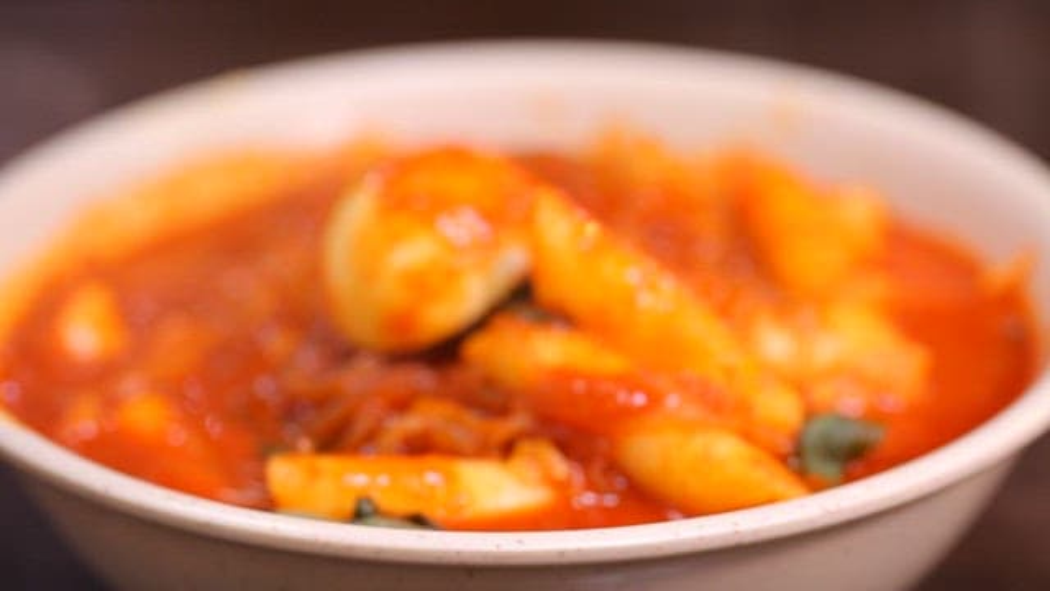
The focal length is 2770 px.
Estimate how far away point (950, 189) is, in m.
0.652
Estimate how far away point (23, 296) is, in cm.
63.1
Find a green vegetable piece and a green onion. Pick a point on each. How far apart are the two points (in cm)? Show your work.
Green vegetable piece: pixel (384, 521), depth ≈ 51.7 cm
Green onion: pixel (835, 444), depth ≈ 54.7 cm
Difference across the image ≈ 8.9 cm
Depth difference = 54.7 - 51.7 = 3.0 cm
Straight-line distance = √(difference across the image² + depth difference²) = √(8.9² + 3.0²) = 9.4 cm
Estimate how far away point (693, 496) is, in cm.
52.9
